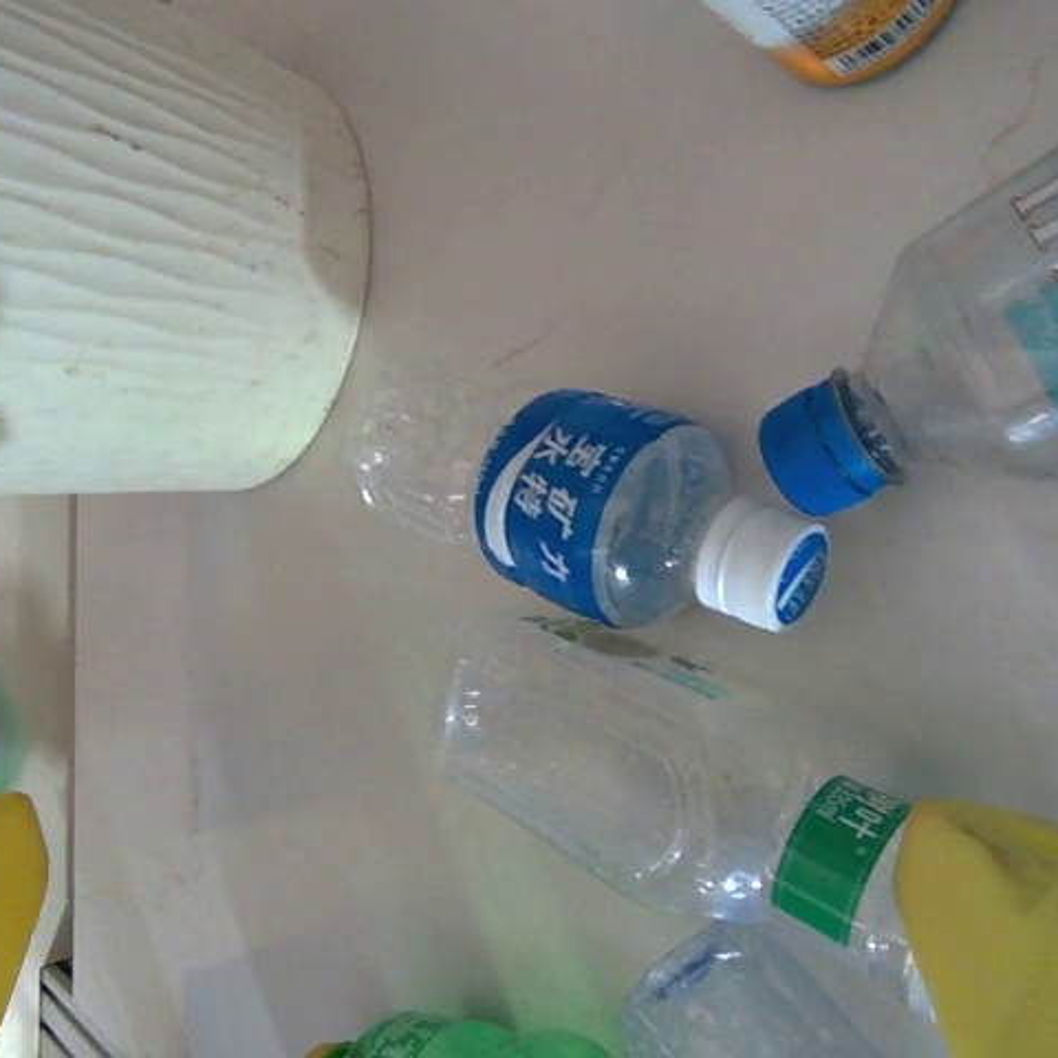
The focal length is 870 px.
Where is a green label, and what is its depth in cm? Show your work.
Location: (847, 825)
Edges: (805, 919), (865, 787)
Apparent size = √((865 - 805)² + (919 - 787)²) = 145 px
Actual size ≈ 3.4 cm
Depth = focal length × actual size / apparent size = 870 × 3.4 / 145 = 20.4 cm
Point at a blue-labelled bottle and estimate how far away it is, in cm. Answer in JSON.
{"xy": [1019, 347], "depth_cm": 16.1}
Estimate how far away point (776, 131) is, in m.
0.254
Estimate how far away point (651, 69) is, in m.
0.286
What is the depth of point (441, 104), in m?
0.364
